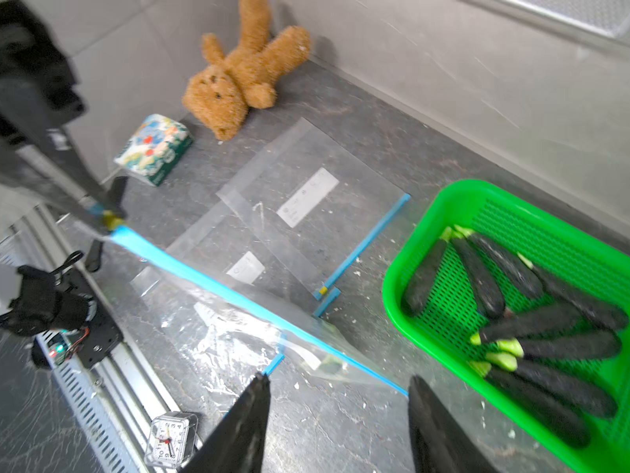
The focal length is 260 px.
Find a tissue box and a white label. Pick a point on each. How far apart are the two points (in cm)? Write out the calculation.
Tissue box: at (159, 142), depth: about 57.9 cm
White label: at (304, 201), depth: about 55.6 cm
Gap across the image: about 34.2 cm
Depth gap = 57.9 - 55.6 = 2.3 cm
Total distance = sqrt(gap across the image^2 + depth gap^2) = sqrt(34.2^2 + 2.3^2) = 34.3 cm
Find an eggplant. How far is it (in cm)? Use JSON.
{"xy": [577, 391], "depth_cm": 35.9}
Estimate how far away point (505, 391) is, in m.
0.378
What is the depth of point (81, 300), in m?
0.482
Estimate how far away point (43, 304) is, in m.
0.409
